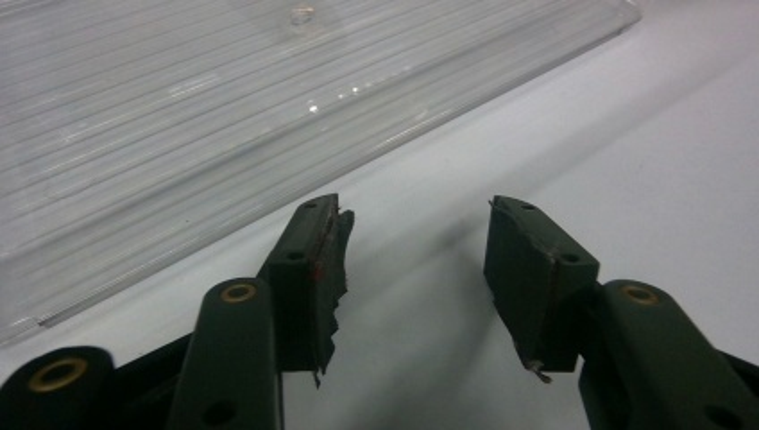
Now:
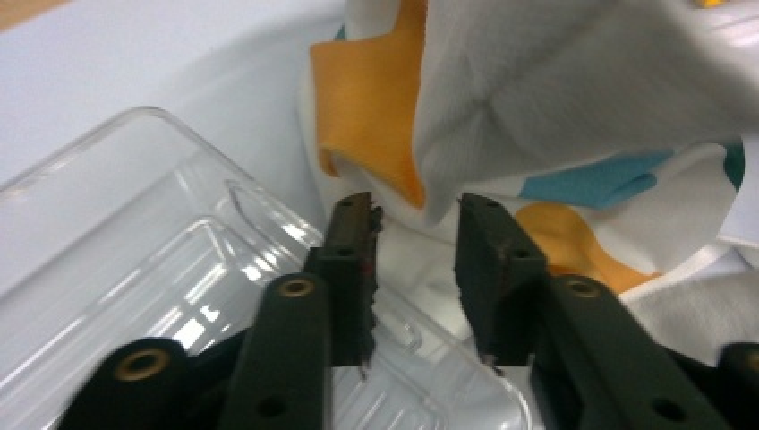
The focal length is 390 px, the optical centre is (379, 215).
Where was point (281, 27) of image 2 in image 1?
out of view
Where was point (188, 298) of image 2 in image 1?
out of view
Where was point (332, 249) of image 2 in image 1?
on the gripper
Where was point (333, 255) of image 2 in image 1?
on the gripper
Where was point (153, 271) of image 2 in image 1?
out of view
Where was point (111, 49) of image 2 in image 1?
out of view
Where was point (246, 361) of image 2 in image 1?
on the gripper
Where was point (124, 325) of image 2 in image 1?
out of view
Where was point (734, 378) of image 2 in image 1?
on the gripper
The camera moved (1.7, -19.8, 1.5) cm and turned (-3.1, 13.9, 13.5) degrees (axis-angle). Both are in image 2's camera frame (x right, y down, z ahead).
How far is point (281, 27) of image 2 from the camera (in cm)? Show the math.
Same point in image 1: out of view, so can't triangulate
Depth by eye ~ 27.3 cm
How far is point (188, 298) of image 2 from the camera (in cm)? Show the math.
Same point in image 1: out of view, so can't triangulate
Depth by eye ~ 18.0 cm
